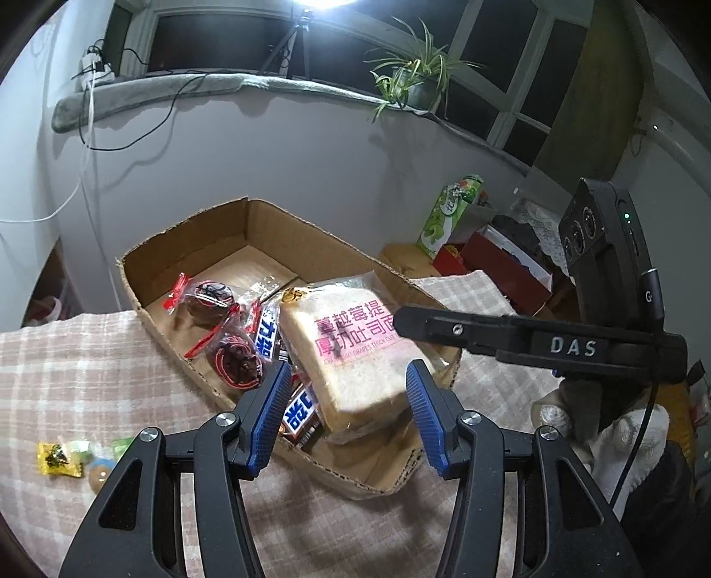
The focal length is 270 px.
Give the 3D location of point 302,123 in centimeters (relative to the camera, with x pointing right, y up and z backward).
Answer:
(-10.3, 36.6, -49.5)

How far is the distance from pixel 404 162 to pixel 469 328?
0.684 metres

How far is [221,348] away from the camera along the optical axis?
0.155 m

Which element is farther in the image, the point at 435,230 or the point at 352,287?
the point at 435,230

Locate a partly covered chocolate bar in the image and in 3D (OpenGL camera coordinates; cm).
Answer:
(300, 411), at (-3.3, -7.6, -16.5)

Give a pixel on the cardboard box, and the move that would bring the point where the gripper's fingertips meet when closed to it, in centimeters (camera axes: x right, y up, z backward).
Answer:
(187,240), offset (-15.7, 8.8, -9.5)

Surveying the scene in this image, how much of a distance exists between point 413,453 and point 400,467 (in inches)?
0.44

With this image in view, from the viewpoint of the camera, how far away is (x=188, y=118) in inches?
14.81

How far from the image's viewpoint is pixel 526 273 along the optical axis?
2.189 ft

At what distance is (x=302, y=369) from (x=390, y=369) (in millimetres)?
59

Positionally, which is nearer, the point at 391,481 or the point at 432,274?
the point at 391,481

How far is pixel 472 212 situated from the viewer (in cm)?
78.5

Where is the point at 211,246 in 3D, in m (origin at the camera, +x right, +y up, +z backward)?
(-0.147, 0.052, -0.258)

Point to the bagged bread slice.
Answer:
[356, 356]

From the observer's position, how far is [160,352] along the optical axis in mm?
184

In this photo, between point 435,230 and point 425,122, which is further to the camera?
point 435,230

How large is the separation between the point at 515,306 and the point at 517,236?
353 millimetres

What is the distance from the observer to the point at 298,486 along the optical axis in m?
0.151

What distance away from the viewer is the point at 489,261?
28.86 inches

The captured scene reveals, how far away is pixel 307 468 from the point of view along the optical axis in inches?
5.26

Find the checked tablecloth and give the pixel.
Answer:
[67, 378]
